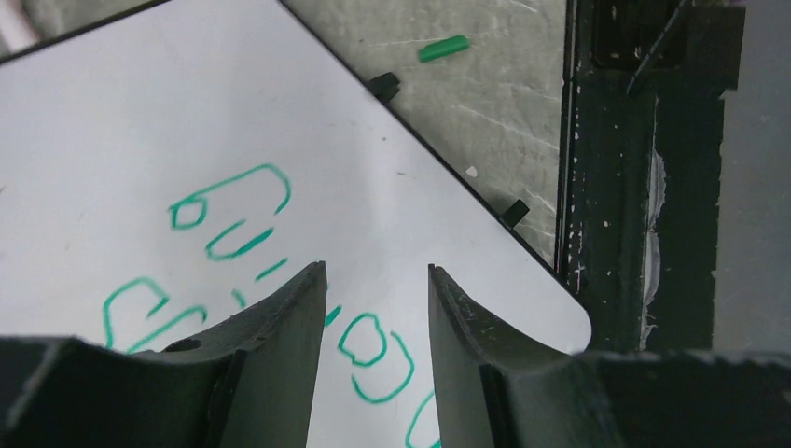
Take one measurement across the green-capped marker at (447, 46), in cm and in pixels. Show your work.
Physical span ≈ 4.4 cm
Edges: (419, 56), (469, 40)
Span in the image = sqrt((469 - 419)^2 + (56 - 40)^2) = 52 px
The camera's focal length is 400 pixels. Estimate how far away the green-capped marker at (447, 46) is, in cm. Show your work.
Distance from the camera = focal length * physical span / span in the image = 400 * 4.4 / 52 = 33.8 cm
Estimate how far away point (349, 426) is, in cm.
23.3
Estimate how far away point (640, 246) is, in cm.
33.2
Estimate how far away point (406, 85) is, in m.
0.356
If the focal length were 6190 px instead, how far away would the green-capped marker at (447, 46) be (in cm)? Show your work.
Distance from the camera = focal length * physical span / span in the image = 6190 * 4.4 / 52 = 523.8 cm
